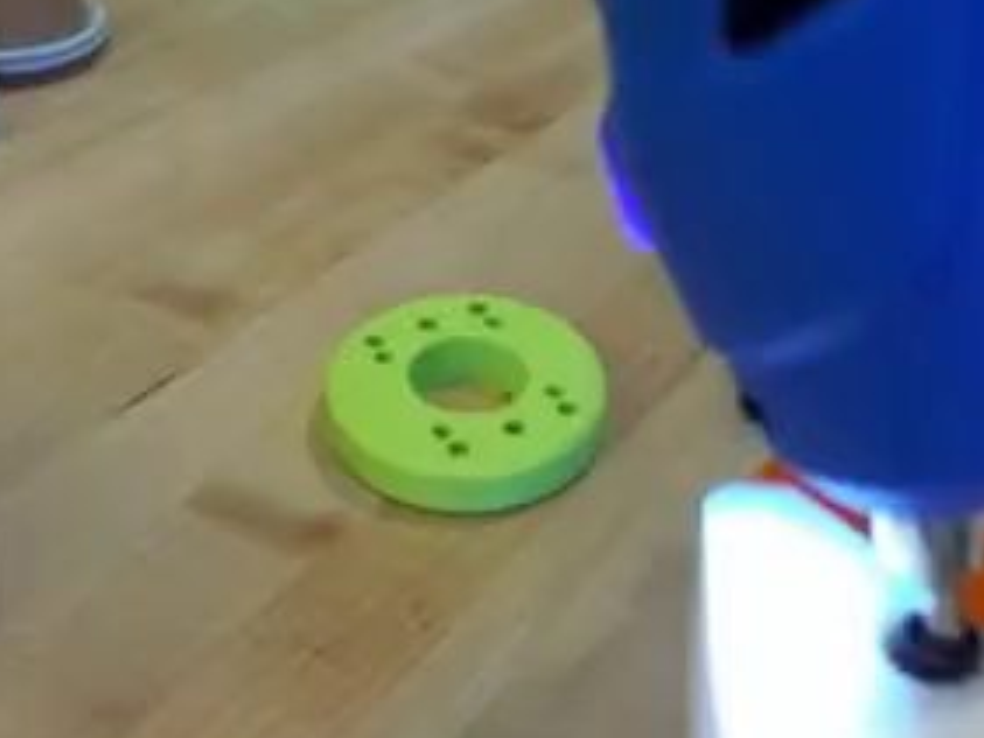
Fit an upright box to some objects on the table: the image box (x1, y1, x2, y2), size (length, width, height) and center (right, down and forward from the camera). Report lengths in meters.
1. green ring: [322, 294, 609, 514]; [0.084, 0.079, 0.021]; [-0.007, 0.013, 0.410] m

